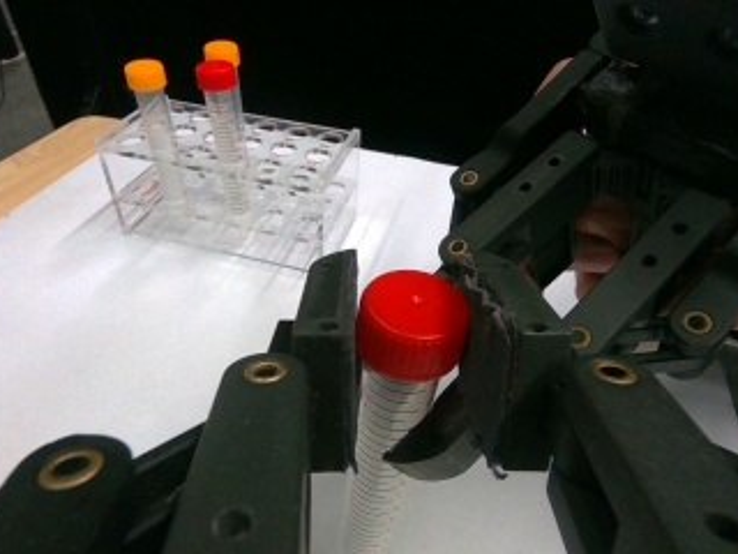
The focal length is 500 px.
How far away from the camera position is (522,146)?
0.14 m

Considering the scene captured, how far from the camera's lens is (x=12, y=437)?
23.9 centimetres

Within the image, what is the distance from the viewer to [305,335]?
73 mm

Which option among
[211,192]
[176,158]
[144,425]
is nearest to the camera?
[144,425]

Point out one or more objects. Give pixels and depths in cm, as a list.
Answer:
- red cap (416, 324): 9.2 cm

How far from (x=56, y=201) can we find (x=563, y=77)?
0.38 m

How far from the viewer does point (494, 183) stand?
14.0 cm

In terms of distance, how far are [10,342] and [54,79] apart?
125.0cm

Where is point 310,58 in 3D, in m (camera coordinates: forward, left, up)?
(0.942, 0.111, 0.411)

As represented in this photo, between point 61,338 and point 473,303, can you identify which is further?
point 61,338

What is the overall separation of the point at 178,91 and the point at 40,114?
999 mm

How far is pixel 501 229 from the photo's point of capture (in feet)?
0.42

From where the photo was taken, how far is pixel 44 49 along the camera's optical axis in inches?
46.76

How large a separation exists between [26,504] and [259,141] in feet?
0.98

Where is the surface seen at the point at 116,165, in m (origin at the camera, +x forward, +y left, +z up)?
(0.428, 0.218, 0.097)

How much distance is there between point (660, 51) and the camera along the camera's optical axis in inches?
4.68

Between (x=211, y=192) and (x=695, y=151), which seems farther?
(x=211, y=192)

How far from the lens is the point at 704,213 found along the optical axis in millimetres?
111
